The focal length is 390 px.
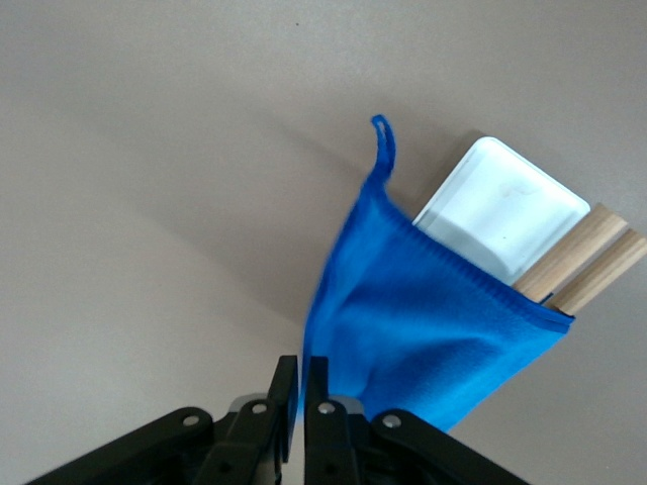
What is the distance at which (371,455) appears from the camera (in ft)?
0.354

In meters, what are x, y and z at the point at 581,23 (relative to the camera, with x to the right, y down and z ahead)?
(0.175, -0.153, 0.266)

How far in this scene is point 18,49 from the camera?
12.26 inches

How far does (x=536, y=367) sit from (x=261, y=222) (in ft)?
0.955

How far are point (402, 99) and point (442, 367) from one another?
7.67 inches

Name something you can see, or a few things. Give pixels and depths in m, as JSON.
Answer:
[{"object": "rods", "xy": [581, 258], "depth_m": 0.185}, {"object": "towel", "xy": [425, 323], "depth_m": 0.218}]

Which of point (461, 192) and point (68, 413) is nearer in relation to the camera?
point (461, 192)

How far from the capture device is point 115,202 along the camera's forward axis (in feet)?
1.155

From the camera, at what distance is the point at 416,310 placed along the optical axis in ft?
0.715

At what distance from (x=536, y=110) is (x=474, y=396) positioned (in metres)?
0.210

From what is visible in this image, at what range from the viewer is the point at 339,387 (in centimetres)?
23.7

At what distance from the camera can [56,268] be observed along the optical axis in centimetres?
38.4

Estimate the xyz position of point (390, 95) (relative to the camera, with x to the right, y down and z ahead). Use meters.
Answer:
(0.048, -0.115, 0.296)

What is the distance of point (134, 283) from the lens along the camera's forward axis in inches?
15.02

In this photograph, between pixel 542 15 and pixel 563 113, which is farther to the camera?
pixel 563 113

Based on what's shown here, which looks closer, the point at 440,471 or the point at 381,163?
the point at 440,471

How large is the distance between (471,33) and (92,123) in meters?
0.308

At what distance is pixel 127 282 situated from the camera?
1.253 ft
